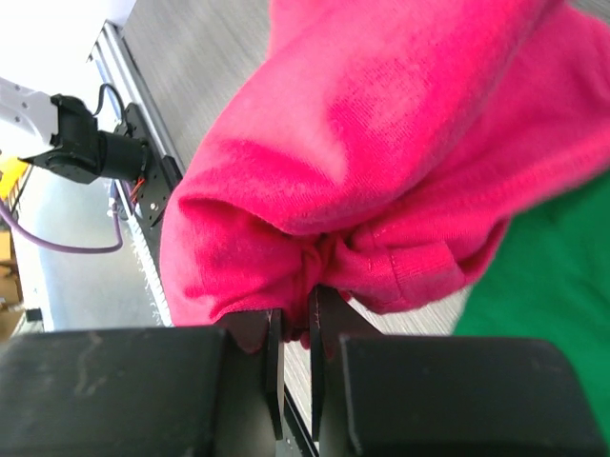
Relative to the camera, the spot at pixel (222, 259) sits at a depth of 0.093 meters.
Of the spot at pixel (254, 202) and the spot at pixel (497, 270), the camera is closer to the spot at pixel (254, 202).
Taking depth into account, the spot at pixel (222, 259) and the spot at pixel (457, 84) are 0.079 meters apart.
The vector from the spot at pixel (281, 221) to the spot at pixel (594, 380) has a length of 0.231 meters.
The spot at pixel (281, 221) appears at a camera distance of 0.093 meters.
